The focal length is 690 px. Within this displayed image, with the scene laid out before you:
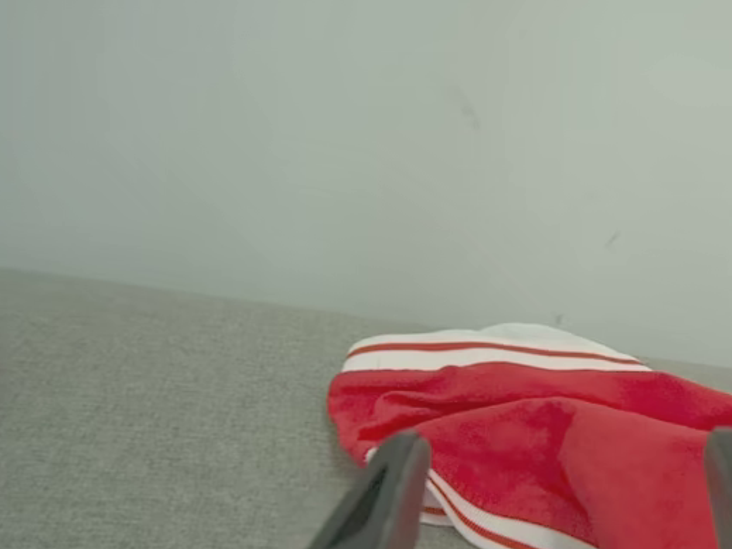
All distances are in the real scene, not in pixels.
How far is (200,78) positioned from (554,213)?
302 mm

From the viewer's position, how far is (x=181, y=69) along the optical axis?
0.59 meters

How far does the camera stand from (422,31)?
577 mm

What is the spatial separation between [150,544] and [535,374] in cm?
14.5

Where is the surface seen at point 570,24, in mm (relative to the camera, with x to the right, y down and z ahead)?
(164, -202, 571)

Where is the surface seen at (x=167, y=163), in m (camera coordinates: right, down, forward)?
(-0.149, -0.083, 0.619)

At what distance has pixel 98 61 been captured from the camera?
1.941 feet

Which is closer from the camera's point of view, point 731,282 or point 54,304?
point 54,304

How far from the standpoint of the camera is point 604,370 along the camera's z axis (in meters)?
0.28

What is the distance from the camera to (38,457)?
243 millimetres

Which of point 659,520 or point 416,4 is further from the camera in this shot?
point 416,4

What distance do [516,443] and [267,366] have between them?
0.412ft

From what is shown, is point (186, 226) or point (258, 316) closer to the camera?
point (258, 316)

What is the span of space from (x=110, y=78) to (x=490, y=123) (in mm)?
285

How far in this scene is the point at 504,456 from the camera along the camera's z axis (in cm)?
23.9

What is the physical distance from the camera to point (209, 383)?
0.981ft

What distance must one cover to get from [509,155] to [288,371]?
0.36m

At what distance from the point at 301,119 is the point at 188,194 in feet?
0.36

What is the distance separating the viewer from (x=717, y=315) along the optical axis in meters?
0.66

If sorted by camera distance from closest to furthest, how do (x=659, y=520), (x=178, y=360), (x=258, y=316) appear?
(x=659, y=520), (x=178, y=360), (x=258, y=316)

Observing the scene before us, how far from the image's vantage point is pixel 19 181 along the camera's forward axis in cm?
62.7

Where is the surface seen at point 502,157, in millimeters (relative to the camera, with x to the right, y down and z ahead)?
(118, -101, 611)

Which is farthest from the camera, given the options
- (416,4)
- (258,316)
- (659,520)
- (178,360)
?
(416,4)
